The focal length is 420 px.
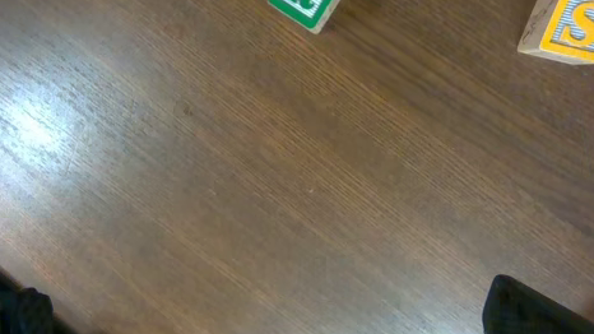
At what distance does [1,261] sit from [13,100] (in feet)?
0.475

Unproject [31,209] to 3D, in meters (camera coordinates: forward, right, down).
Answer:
(0.316, -0.216, 0.035)

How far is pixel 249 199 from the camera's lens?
0.929 ft

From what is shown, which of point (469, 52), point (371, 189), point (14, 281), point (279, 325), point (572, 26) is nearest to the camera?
point (572, 26)

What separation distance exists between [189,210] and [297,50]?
135mm

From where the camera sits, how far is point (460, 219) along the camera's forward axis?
264 mm

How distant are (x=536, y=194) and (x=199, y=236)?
0.708 ft

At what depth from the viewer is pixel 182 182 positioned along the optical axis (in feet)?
0.946

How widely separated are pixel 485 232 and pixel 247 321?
173mm

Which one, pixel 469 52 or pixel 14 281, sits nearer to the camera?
pixel 469 52

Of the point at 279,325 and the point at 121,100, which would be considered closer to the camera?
the point at 121,100

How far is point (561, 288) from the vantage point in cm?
26.4

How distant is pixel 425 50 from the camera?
0.245 metres

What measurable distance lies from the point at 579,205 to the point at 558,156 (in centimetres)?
3.2

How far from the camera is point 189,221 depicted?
11.59 inches

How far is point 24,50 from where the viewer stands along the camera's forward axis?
0.284 meters

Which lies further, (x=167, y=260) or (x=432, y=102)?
(x=167, y=260)

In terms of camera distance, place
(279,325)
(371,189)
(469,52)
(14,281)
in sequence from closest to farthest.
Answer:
(469,52), (371,189), (279,325), (14,281)

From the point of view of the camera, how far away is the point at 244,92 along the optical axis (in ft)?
0.874

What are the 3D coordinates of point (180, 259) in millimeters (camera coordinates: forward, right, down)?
(303, -88, 69)

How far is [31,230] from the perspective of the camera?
320 millimetres

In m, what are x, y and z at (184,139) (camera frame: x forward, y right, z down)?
(0.281, -0.079, -0.019)
